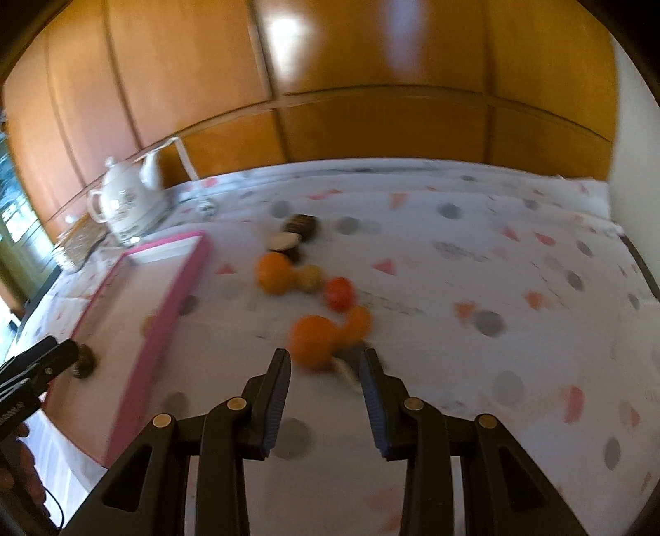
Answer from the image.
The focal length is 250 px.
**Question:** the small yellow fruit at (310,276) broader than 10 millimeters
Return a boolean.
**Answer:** True

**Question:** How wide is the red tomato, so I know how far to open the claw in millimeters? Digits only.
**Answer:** 26

